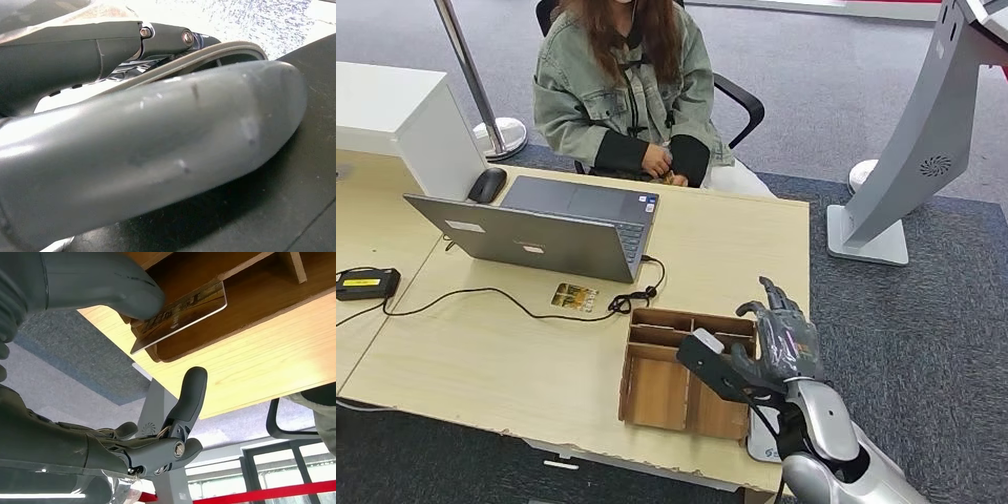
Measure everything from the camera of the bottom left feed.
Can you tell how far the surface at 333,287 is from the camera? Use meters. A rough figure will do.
0.12 m.

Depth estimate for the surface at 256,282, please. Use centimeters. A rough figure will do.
15 cm.

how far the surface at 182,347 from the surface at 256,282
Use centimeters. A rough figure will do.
6 cm.

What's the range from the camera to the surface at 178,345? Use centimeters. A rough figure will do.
15 cm.

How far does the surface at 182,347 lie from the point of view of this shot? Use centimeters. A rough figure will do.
15 cm.

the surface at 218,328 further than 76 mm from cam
Yes.

